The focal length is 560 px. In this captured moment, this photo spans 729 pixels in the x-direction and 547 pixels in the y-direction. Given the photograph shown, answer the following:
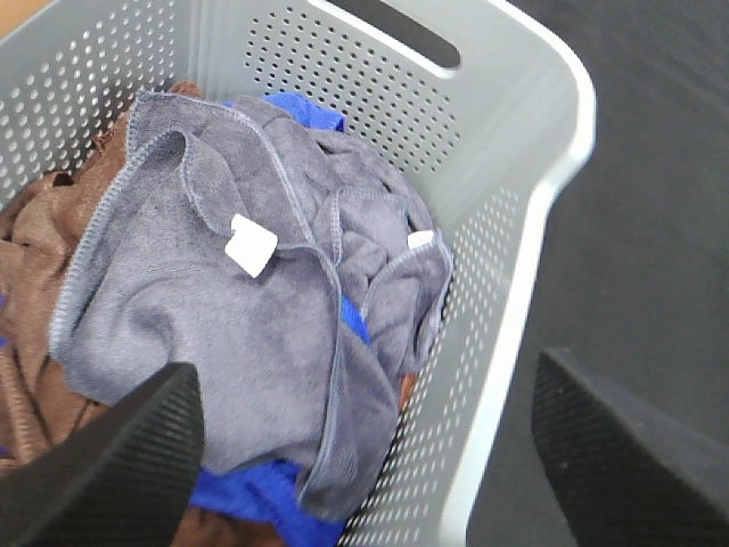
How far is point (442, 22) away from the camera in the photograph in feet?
1.165

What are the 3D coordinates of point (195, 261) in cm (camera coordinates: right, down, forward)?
(-9.4, 0.7, 31.8)

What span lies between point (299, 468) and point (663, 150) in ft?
1.838

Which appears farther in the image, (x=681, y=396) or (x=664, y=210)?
(x=664, y=210)

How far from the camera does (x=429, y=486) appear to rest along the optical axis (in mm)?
247

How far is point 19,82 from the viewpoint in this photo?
10.42 inches

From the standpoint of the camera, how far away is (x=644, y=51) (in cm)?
72.9

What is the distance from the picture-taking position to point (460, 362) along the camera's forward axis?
299mm

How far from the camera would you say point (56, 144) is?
322 mm

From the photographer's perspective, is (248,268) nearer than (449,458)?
No

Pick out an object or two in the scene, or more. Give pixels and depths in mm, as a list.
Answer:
- grey perforated basket (534, 147): 345 mm
- grey-purple towel (228, 309): 307 mm

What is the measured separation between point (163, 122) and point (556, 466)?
30.2 cm

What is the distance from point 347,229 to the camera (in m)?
0.390

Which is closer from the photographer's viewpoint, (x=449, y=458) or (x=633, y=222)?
(x=449, y=458)

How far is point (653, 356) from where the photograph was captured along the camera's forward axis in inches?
19.59

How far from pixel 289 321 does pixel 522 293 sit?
0.422 feet

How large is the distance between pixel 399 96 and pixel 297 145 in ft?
0.282

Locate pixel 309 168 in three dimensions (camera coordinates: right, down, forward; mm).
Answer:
(-37, -56, 389)
